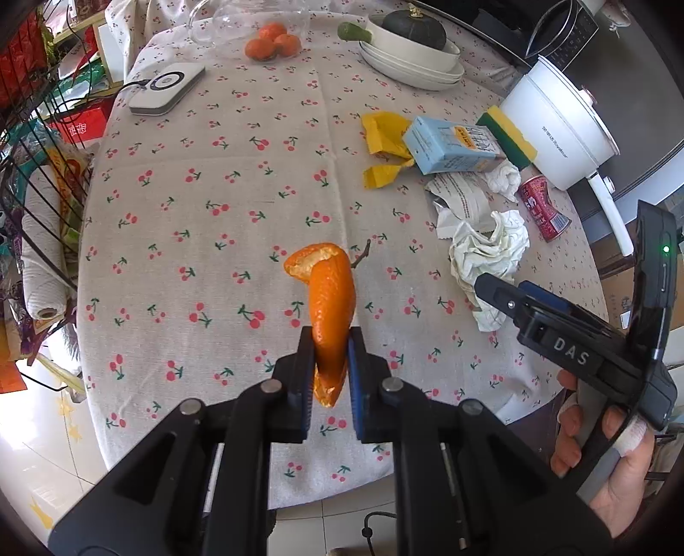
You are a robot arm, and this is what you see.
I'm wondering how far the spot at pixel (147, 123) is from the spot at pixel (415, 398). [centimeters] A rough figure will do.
approx 31 centimeters
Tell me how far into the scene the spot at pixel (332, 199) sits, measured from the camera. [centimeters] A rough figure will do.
That's 21 centimeters.
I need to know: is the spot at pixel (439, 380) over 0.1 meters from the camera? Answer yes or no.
Yes
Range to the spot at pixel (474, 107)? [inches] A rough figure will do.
Looks like 14 inches.
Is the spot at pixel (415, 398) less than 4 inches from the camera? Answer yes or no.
Yes
